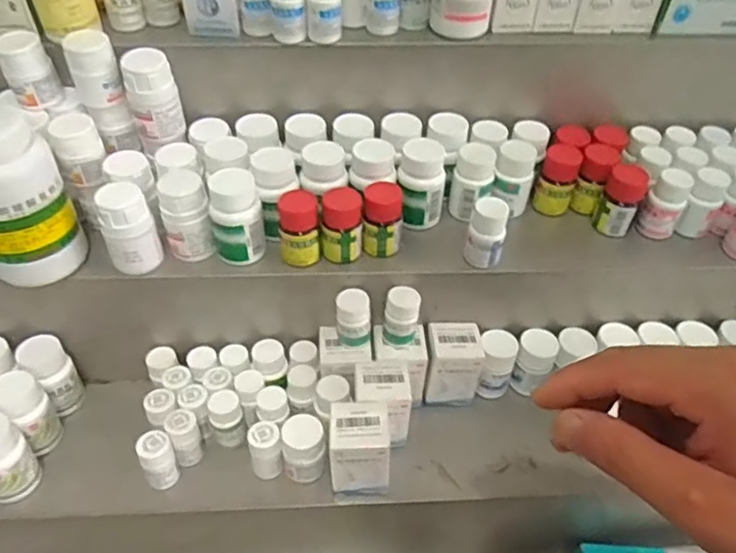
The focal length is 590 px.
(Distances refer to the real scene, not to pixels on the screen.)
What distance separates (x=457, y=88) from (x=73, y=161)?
30.9 cm

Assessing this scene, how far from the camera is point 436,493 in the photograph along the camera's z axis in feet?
1.513

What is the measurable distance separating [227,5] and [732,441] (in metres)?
0.412

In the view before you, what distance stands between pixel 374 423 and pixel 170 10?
0.349 m

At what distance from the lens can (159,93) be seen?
1.434 feet

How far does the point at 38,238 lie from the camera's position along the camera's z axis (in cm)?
41.0

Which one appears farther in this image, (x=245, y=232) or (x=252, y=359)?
(x=252, y=359)

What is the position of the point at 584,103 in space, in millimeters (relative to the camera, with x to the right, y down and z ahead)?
(186, -148, 508)

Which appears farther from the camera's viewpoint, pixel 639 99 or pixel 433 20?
pixel 639 99

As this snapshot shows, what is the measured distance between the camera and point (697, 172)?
47.8 centimetres

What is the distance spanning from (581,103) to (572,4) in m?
0.084

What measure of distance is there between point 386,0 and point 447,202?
167mm

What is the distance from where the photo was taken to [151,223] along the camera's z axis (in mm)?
432

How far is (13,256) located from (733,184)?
0.544m

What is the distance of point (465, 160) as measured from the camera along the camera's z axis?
47.2 centimetres

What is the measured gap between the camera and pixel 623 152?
51.7 centimetres

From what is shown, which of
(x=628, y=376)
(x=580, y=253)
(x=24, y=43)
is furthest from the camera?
(x=580, y=253)

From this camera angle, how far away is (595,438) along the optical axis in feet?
0.843

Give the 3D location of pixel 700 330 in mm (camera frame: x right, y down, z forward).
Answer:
(284, 46, 505)

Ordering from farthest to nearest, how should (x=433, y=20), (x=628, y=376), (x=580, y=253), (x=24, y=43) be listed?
(x=580, y=253), (x=433, y=20), (x=24, y=43), (x=628, y=376)

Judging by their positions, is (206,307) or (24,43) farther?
(206,307)

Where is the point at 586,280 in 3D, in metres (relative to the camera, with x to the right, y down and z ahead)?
(0.189, 0.004, 0.514)

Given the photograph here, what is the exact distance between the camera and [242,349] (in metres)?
0.500
